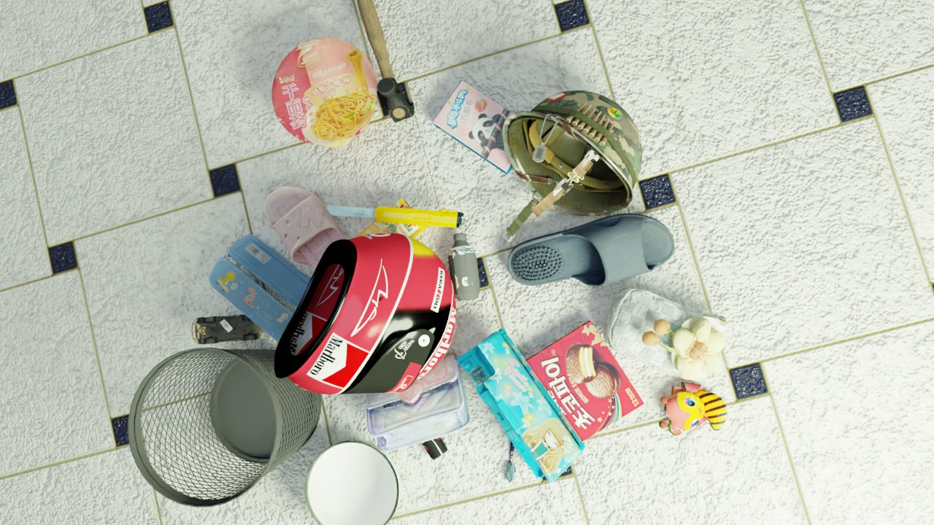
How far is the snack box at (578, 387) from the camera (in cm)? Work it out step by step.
Endpoints: (558, 339), (612, 423)
Physical span: about 15.9 cm
Span in the image = sqrt((612 - 558)^2 + (423 - 339)^2) = 100 px
Focal length: about 670 px
Depth = focal length * physical span / span in the image = 670 * 15.9 / 100 = 106.5 cm
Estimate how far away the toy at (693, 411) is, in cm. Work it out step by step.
Endpoints: (664, 408), (726, 408)
Physical span: about 9.6 cm
Span in the image = 726 - 664 = 62 px
Depth = focal length * physical span / span in the image = 670 * 9.6 / 62 = 103.7 cm
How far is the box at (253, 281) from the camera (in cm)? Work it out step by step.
Endpoints: (216, 261), (290, 319)
Physical span: about 15.8 cm
Span in the image = sqrt((290 - 216)^2 + (319 - 261)^2) = 94 px
Depth = focal length * physical span / span in the image = 670 * 15.8 / 94 = 112.6 cm
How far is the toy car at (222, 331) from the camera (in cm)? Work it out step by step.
Endpoints: (191, 333), (260, 328)
Physical span: about 11.8 cm
Span in the image = sqrt((260 - 191)^2 + (333 - 328)^2) = 69 px
Depth = focal length * physical span / span in the image = 670 * 11.8 / 69 = 114.6 cm
